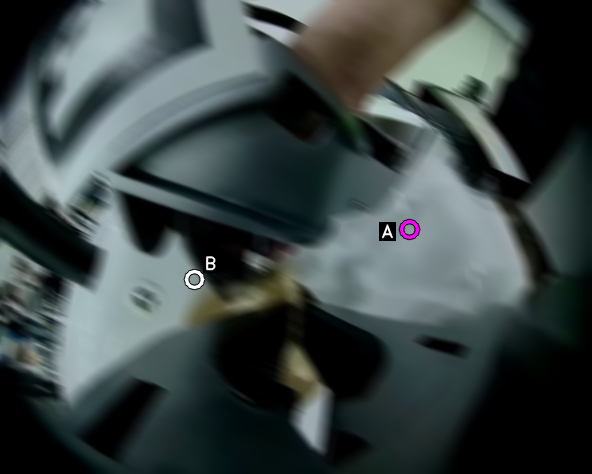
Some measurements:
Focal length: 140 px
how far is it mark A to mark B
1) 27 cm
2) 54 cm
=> 1)
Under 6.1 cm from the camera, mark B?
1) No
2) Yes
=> 1)
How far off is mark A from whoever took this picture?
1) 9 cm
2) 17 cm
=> 2)
